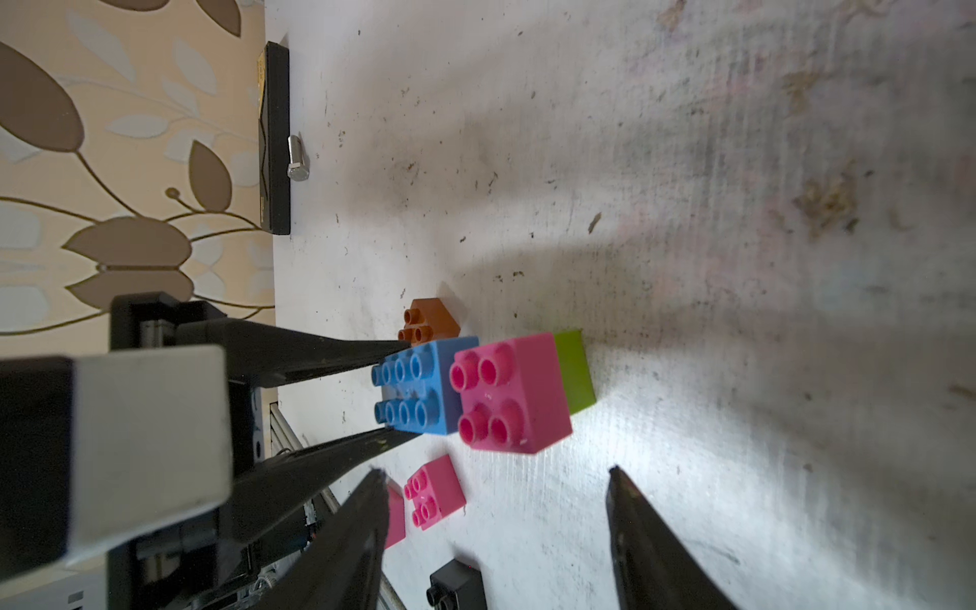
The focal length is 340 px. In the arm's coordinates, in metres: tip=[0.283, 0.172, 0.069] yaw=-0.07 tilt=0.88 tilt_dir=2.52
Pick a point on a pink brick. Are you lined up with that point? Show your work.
Pink brick: at (506, 377)
Spot straight below the gripper: (612, 425)
Gap right in the image ≈ -0.009 m
Gap up in the image ≈ 0.026 m
Image right, in the arm's axes = (cos(yaw), sin(yaw)) = (cos(-0.07), sin(-0.07)) = (0.998, -0.070)
Image up, in the arm's axes = (-sin(yaw), cos(yaw)) = (0.070, 0.998)
Move = gap right × image right + gap up × image up = -0.009 × (0.998, -0.070) + 0.026 × (0.070, 0.998) = (-0.007, 0.027) m
Target = tip + move = (0.283, 0.172) + (-0.007, 0.027) = (0.276, 0.199) m
Distance to move = √((-0.007)² + 0.027²) = 0.028 m
Lined up (within 0.02 m)? 0.028 ≥ 0.02, so no
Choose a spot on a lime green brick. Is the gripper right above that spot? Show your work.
Lime green brick: at (577, 384)
Spot straight below the gripper: (612, 425)
Gap right in the image ≈ -0.011 m
Gap up in the image ≈ 0.015 m
Image right, in the arm's axes = (cos(yaw), sin(yaw)) = (cos(-0.07), sin(-0.07)) = (0.998, -0.070)
Image up, in the arm's axes = (-sin(yaw), cos(yaw)) = (0.070, 0.998)
Move = gap right × image right + gap up × image up = -0.011 × (0.998, -0.070) + 0.015 × (0.070, 0.998) = (-0.010, 0.016) m
Target = tip + move = (0.283, 0.172) + (-0.010, 0.016) = (0.273, 0.188) m
Distance to move = √((-0.010)² + 0.016²) = 0.019 m
Lined up (within 0.02 m)? 0.019 < 0.02, so yes
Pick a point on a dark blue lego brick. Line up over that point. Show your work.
Dark blue lego brick: at (418, 405)
Spot straight below the gripper: (612, 425)
Gap right in the image ≈ -0.061 m
Gap up in the image ≈ 0.004 m
Image right, in the arm's axes = (cos(yaw), sin(yaw)) = (cos(-0.07), sin(-0.07)) = (0.998, -0.070)
Image up, in the arm's axes = (-sin(yaw), cos(yaw)) = (0.070, 0.998)
Move = gap right × image right + gap up × image up = -0.061 × (0.998, -0.070) + 0.004 × (0.070, 0.998) = (-0.061, 0.008) m
Target = tip + move = (0.283, 0.172) + (-0.061, 0.008) = (0.222, 0.180) m
Distance to move = √((-0.061)² + 0.008²) = 0.062 m
Lined up before the move (within 0.02 m)? 0.062 ≥ 0.02, so no
